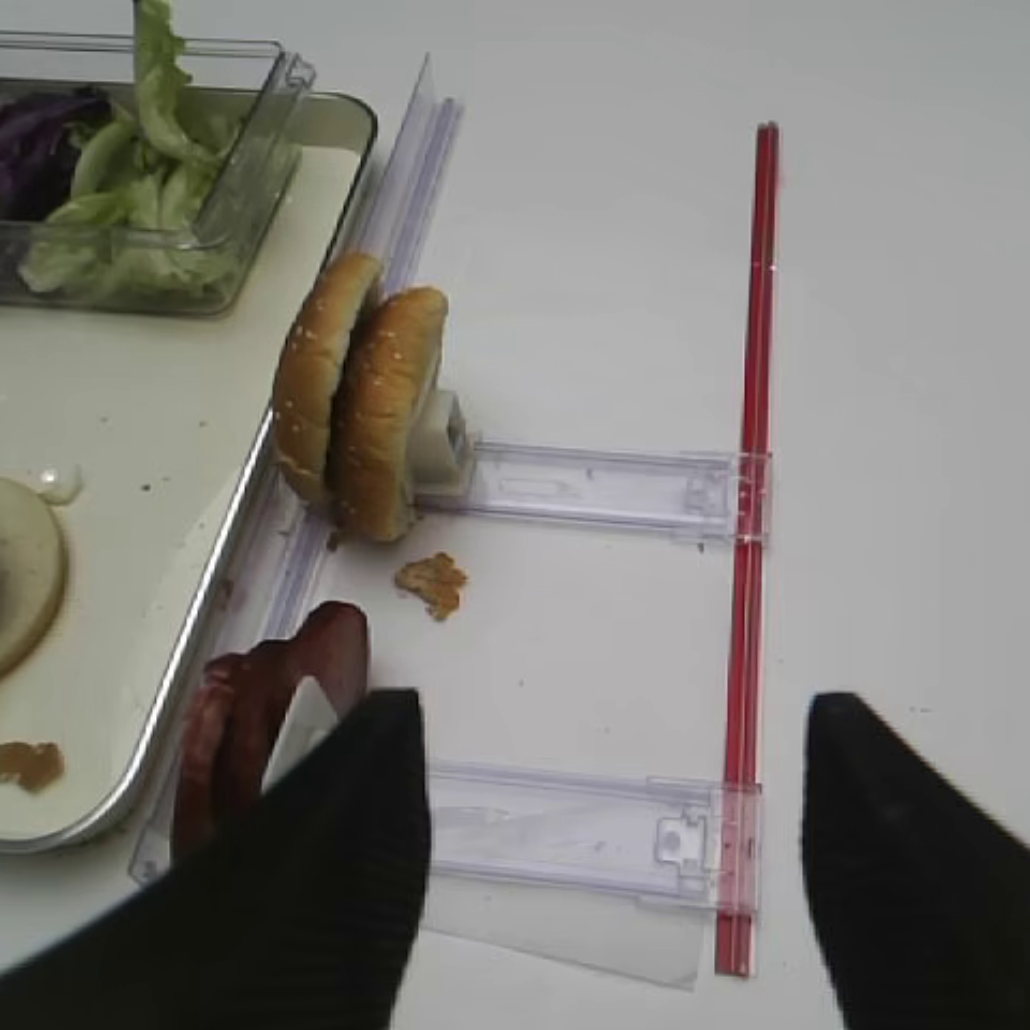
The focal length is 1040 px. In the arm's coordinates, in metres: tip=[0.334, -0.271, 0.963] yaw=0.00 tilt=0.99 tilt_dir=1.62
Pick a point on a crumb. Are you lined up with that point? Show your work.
Crumb: pixel (436, 580)
Where the gripper would land if lowered vertically: below the picture
Offset right in the picture: about -0.079 m
Offset up in the picture: about 0.147 m
Picture right, in the arm's axes = (cos(yaw), sin(yaw)) = (cos(0.00), sin(0.00)) = (1.000, 0.000)
Picture up, in the arm's axes = (-sin(yaw), cos(yaw)) = (0.000, 1.000)
Move = offset right * picture right + offset up * picture up = -0.079 * (1.000, 0.000) + 0.147 * (0.000, 1.000) = (-0.079, 0.147) m
Goal = tip + move = (0.334, -0.271) + (-0.079, 0.147) = (0.255, -0.124) m
Distance to move = sqrt((-0.079)^2 + 0.147^2) = 0.167 m
Lined up (within 0.02 m)? 0.167 >= 0.02, so no
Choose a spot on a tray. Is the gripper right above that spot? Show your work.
Tray: pixel (136, 402)
Where the gripper would land if lowered vertically: below the picture
Offset right in the picture: about -0.209 m
Offset up in the picture: about 0.230 m
Picture right, in the arm's axes = (cos(yaw), sin(yaw)) = (cos(0.00), sin(0.00)) = (1.000, 0.000)
Picture up, in the arm's axes = (-sin(yaw), cos(yaw)) = (0.000, 1.000)
Move = offset right * picture right + offset up * picture up = -0.209 * (1.000, 0.000) + 0.230 * (0.000, 1.000) = (-0.209, 0.230) m
Goal = tip + move = (0.334, -0.271) + (-0.209, 0.230) = (0.125, -0.041) m
Distance to move = sqrt((-0.209)^2 + 0.230^2) = 0.311 m
Lined up (within 0.02 m)? 0.311 >= 0.02, so no
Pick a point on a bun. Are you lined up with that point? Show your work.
Bun: pixel (318, 337)
Where the gripper would land if lowered vertically: below the picture
Offset right in the picture: about -0.100 m
Offset up in the picture: about 0.180 m
Picture right, in the arm's axes = (cos(yaw), sin(yaw)) = (cos(0.00), sin(0.00)) = (1.000, 0.000)
Picture up, in the arm's axes = (-sin(yaw), cos(yaw)) = (0.000, 1.000)
Move = offset right * picture right + offset up * picture up = -0.100 * (1.000, 0.000) + 0.180 * (0.000, 1.000) = (-0.100, 0.180) m
Goal = tip + move = (0.334, -0.271) + (-0.100, 0.180) = (0.234, -0.091) m
Distance to move = sqrt((-0.100)^2 + 0.180^2) = 0.206 m
Lined up (within 0.02 m)? 0.206 >= 0.02, so no
